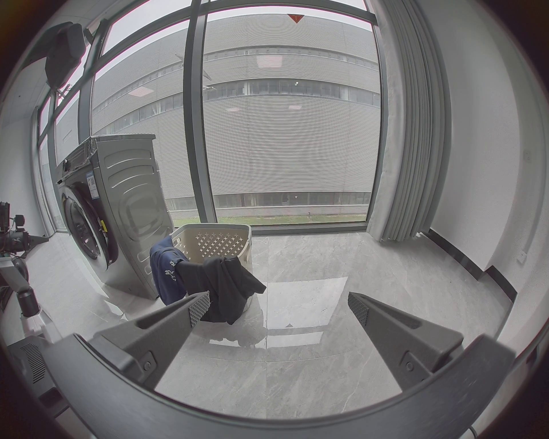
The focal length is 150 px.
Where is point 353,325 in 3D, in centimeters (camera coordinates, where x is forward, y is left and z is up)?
(53.5, -35.3, -47.7)

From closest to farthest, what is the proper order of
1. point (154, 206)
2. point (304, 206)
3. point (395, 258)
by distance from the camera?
point (154, 206), point (395, 258), point (304, 206)

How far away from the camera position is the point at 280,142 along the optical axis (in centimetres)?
103.9

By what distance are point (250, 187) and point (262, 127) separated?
18.75 inches

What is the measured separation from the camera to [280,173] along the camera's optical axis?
1.144 m

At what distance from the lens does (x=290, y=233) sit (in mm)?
1273

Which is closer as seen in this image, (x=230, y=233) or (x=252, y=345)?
(x=252, y=345)

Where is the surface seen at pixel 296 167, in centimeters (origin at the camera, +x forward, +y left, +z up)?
(112.6, -16.9, 40.4)

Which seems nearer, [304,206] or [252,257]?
[252,257]

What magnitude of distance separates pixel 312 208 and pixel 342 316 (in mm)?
889

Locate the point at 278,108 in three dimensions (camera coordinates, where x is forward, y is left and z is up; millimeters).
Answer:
(925, -24, 804)

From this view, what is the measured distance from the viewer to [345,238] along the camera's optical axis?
118.3cm

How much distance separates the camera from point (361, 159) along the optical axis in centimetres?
110.1

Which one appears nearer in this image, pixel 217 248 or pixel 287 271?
pixel 217 248

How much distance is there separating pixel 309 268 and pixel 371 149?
110.6cm

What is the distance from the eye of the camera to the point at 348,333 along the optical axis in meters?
0.504

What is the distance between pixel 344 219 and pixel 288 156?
78.1cm

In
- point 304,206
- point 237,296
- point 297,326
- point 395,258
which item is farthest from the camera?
point 304,206

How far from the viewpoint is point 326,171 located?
1.144 m

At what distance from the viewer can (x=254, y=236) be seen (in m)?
1.253

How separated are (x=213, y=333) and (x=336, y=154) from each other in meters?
1.391

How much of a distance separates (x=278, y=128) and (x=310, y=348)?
1.300 metres

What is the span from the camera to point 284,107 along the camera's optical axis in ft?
3.027
